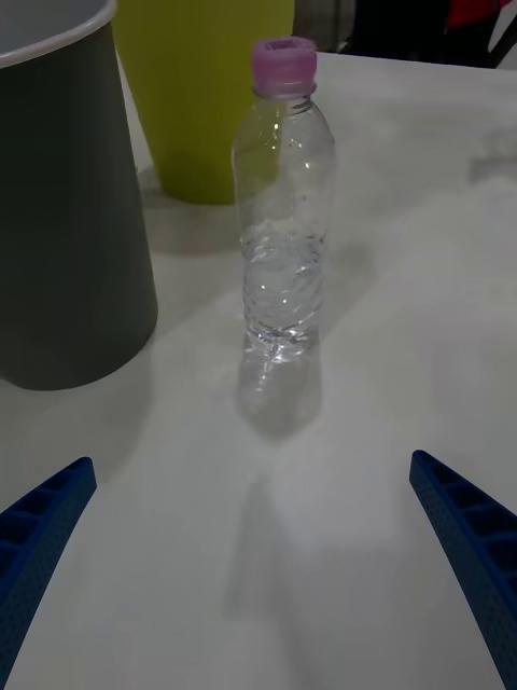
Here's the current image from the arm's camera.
> In the real world, how wide is the plastic bottle at (282, 217)? Answer in centimeters.
Close to 6.0 cm.
> Length of the plastic bottle at (282, 217)? Answer in centimeters.
About 21.8 cm, I think.
> For the log: distance between the gray bin at (65, 217) and the green bin at (205, 96)? Answer in centimeters.
Estimated: 25.4 cm.
